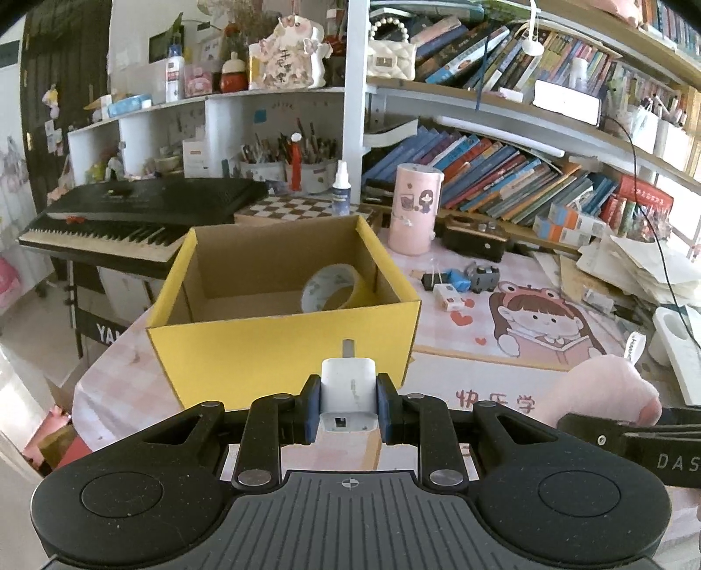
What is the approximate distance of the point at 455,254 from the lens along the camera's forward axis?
2.071ft

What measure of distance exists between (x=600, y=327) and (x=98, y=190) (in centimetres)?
141.7

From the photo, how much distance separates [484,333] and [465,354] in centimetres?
5.9

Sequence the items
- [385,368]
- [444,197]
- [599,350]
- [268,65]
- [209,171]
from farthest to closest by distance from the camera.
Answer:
[209,171], [444,197], [268,65], [599,350], [385,368]

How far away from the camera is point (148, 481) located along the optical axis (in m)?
0.051

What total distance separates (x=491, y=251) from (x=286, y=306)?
1.371 feet

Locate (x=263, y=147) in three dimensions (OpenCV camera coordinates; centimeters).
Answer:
(-26.8, -46.1, 87.7)

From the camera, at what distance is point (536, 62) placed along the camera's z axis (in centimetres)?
48.9

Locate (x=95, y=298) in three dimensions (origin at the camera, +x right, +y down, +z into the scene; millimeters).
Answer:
(-1510, -17, 1478)

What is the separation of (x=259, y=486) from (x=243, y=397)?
265 mm

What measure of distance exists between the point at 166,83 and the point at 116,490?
1.054m

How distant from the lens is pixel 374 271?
1.287ft

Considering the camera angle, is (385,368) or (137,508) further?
(385,368)

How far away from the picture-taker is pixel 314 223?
0.433 m

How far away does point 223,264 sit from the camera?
0.434 meters

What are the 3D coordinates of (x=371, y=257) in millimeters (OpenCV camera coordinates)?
(23, -55, 402)

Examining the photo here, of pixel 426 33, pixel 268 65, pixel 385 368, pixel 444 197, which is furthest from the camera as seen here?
pixel 444 197

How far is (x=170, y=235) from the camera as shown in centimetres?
60.6

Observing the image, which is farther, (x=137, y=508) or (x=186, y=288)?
(x=186, y=288)

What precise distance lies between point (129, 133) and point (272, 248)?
2.914 feet

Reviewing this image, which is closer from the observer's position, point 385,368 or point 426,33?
point 385,368

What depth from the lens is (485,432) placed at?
0.078 metres

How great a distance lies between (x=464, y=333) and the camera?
1.419 ft
